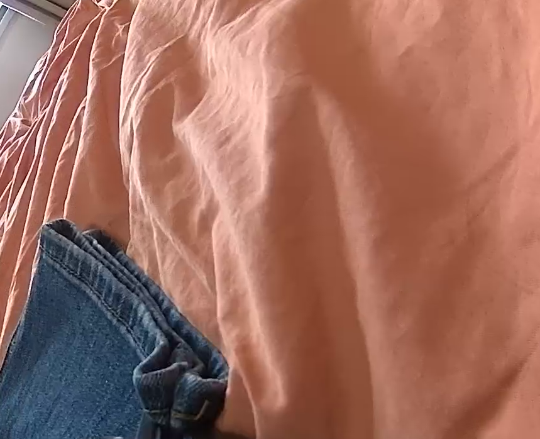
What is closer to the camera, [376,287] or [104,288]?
[376,287]

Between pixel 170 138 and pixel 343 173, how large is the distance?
0.114 meters

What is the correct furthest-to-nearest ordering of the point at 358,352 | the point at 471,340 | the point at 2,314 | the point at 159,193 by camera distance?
the point at 2,314 > the point at 159,193 > the point at 358,352 > the point at 471,340

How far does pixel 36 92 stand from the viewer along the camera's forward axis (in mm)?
642

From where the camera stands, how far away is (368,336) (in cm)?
10.3

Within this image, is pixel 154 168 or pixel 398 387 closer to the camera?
pixel 398 387

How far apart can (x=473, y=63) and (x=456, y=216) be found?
41 millimetres

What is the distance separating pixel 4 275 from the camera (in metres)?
0.369

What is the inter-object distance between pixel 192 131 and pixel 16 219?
0.299 meters

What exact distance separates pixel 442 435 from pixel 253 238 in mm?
73

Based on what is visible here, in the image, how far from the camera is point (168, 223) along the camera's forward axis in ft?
0.600

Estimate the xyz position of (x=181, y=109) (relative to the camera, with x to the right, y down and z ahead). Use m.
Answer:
(-0.039, -0.052, 0.209)

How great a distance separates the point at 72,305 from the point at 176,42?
0.154 m

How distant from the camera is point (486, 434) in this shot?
0.249ft

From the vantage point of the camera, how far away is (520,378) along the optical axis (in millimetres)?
73

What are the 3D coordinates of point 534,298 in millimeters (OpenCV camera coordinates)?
(48, 11, 74)

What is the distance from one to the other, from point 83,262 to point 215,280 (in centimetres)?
9.3

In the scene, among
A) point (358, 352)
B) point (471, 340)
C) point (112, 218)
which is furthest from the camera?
point (112, 218)

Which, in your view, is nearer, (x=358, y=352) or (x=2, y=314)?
(x=358, y=352)

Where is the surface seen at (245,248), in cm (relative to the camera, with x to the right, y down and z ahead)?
(-0.7, 0.8, 13.4)

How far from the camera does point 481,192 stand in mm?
90

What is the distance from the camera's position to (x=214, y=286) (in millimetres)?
158

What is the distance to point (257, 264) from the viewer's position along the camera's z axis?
0.412 ft
